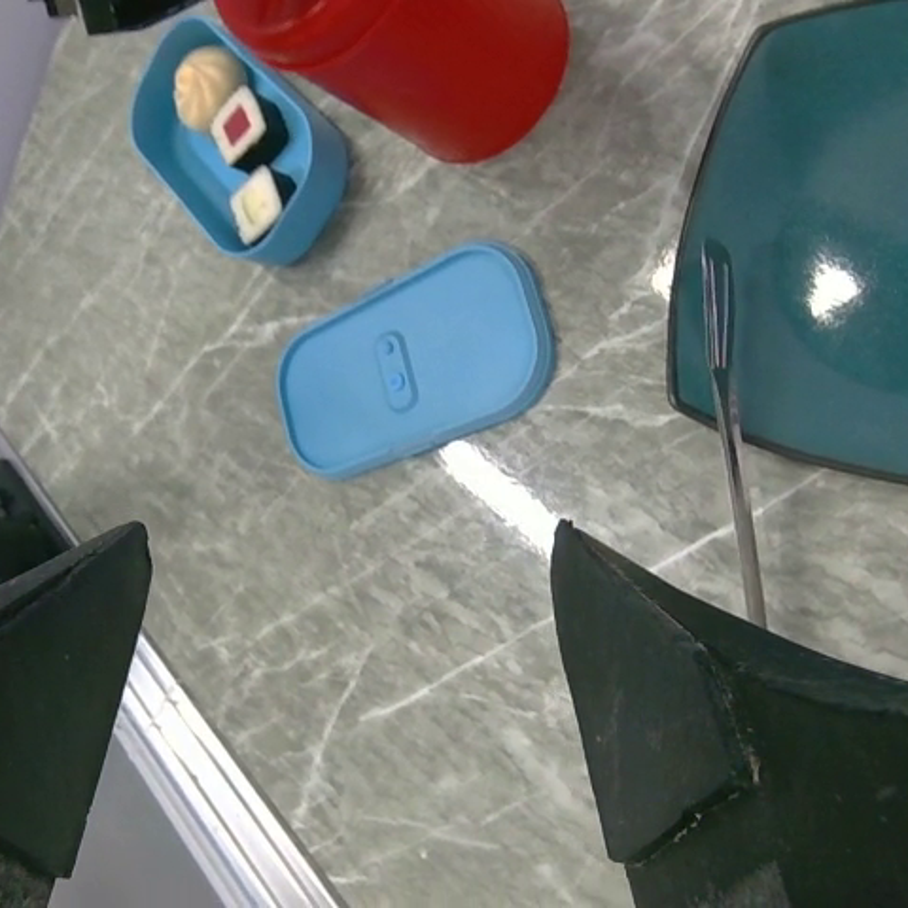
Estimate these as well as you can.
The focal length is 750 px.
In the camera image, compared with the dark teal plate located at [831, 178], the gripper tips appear lower.
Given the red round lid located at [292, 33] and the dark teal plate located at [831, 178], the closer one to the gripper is the red round lid.
